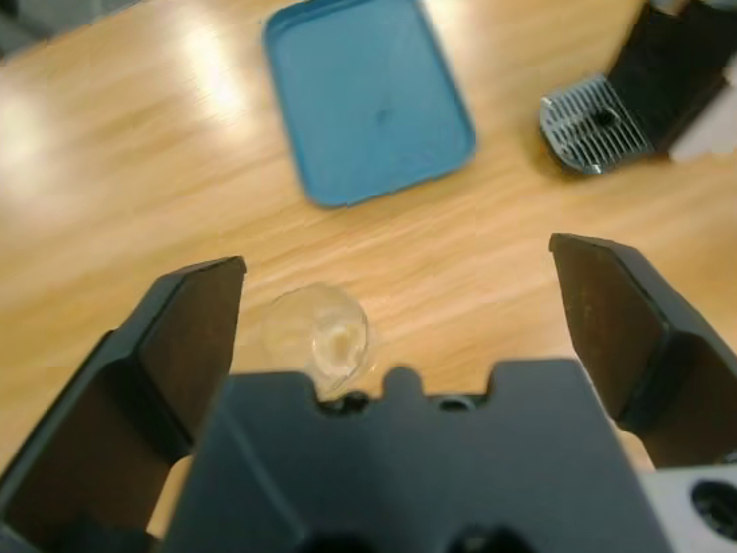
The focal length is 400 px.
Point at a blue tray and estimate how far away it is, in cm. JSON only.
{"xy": [377, 118], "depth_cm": 38.8}
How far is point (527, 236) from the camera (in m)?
0.348
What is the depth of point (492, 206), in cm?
35.8
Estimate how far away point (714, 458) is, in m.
0.068
